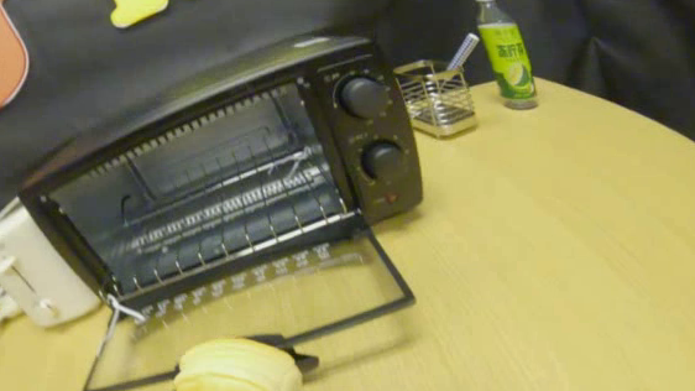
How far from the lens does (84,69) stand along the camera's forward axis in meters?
0.616

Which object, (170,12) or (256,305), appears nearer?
(256,305)

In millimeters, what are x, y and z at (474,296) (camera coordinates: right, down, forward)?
(97, 78, 282)

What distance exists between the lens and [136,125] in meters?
0.274

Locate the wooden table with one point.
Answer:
(599,291)

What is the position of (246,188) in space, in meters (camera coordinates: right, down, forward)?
(-0.109, -0.010, 0.437)

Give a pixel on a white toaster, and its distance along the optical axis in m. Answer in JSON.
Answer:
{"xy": [30, 272], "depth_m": 0.328}

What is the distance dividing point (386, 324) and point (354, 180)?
0.447ft

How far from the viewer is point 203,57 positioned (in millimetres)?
669

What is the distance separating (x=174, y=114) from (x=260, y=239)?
0.152 m

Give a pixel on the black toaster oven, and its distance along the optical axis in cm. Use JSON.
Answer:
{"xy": [228, 167], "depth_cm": 49.0}

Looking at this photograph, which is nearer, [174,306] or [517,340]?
[517,340]

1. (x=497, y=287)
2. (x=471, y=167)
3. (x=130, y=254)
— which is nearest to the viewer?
(x=497, y=287)

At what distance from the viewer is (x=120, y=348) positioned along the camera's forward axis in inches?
12.22

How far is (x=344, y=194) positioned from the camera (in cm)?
35.2

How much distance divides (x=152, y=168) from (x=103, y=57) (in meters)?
0.358

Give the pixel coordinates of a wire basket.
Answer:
(434, 95)

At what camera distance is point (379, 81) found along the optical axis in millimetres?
306

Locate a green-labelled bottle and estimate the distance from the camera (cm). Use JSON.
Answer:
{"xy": [507, 53], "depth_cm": 51.3}

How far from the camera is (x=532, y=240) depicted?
31.7 centimetres

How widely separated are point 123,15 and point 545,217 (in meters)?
0.749

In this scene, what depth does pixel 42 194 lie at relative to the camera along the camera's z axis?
0.879ft
